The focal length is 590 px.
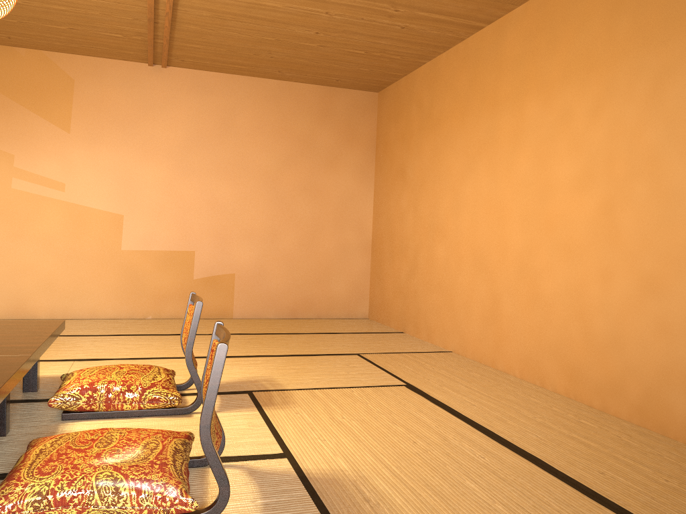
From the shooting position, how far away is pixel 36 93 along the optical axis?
5496 mm

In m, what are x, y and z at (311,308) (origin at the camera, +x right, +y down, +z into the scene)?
(-0.34, 0.43, 6.43)

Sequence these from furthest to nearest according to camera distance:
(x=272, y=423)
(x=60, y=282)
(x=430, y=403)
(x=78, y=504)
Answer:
1. (x=60, y=282)
2. (x=430, y=403)
3. (x=272, y=423)
4. (x=78, y=504)

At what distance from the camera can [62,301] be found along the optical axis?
223 inches

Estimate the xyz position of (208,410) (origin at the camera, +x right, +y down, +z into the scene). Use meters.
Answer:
(-0.40, 0.42, 1.75)

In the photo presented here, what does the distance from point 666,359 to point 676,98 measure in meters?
1.24

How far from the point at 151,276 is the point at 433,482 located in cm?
442

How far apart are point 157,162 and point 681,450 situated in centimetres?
500

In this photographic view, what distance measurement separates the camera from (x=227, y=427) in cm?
268

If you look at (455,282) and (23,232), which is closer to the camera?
(455,282)

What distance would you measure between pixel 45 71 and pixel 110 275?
1981mm

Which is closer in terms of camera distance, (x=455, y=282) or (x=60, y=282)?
(x=455, y=282)

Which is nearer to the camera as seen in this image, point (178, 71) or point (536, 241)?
point (536, 241)

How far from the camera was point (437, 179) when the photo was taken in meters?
5.13

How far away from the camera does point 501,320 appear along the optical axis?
414 centimetres

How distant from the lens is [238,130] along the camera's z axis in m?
6.08

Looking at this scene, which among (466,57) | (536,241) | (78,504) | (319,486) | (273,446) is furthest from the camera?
(466,57)

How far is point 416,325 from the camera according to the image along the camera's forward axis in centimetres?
545

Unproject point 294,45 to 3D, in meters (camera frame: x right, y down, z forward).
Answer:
(-0.41, -1.90, 5.06)

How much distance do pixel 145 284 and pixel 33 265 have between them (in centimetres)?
101

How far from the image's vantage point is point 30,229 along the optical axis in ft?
18.2

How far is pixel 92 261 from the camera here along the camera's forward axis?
18.8 ft

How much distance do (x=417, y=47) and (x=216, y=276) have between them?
295cm
